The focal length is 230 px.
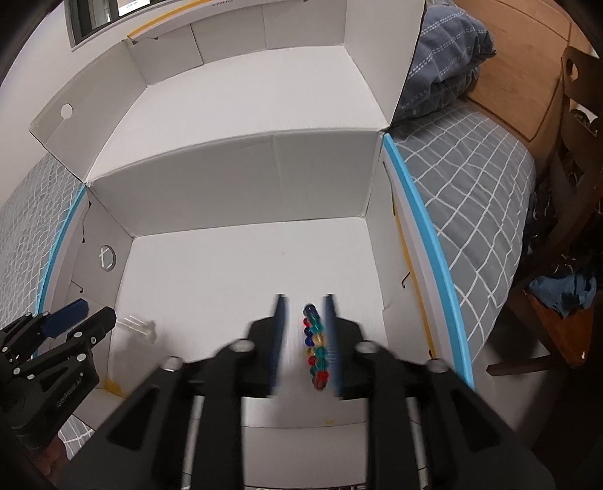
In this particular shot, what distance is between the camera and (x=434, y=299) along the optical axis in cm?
11.0

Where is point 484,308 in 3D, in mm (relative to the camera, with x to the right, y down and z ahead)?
(208, 75, 209)

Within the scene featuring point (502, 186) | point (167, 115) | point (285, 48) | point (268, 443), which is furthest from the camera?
point (502, 186)

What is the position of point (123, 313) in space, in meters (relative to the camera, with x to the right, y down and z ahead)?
(-0.227, 0.084, 0.211)

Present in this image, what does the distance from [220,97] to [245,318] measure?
231 millimetres

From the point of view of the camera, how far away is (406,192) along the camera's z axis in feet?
0.462

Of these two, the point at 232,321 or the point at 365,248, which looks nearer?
the point at 232,321

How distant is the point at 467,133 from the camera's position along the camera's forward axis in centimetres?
36.9

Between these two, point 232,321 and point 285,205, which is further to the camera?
point 285,205

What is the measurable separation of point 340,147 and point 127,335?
306 millimetres

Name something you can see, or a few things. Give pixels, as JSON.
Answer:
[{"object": "rumpled blanket", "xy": [448, 52]}, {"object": "multicoloured bracelet", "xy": [315, 345]}]

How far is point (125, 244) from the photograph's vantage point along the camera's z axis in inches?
9.84

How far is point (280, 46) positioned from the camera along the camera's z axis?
0.817 feet

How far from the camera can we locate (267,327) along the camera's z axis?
0.090 m

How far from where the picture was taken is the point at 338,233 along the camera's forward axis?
0.846 ft

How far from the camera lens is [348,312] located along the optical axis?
0.699 ft

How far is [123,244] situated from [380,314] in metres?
0.333

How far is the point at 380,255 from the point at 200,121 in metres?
0.217
